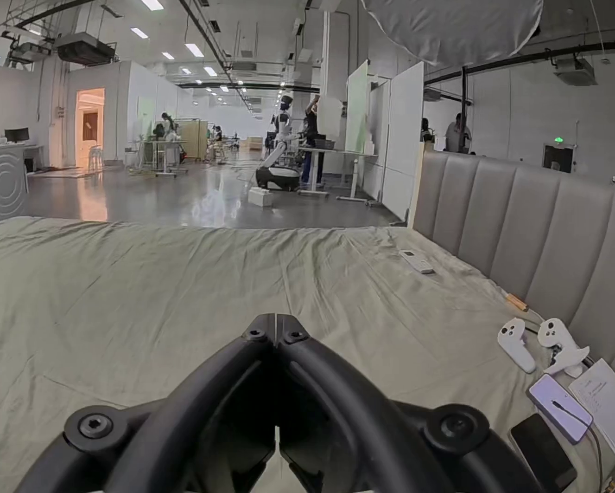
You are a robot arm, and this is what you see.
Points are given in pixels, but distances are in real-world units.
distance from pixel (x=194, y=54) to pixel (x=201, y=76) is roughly 0.75 m
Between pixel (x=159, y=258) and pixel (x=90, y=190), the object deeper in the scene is pixel (x=90, y=190).
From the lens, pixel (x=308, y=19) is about 5.06 m away.
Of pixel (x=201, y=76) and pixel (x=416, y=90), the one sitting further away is pixel (x=201, y=76).
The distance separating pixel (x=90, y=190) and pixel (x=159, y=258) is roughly 4.35 m.
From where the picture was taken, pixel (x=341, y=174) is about 5.04 m away.
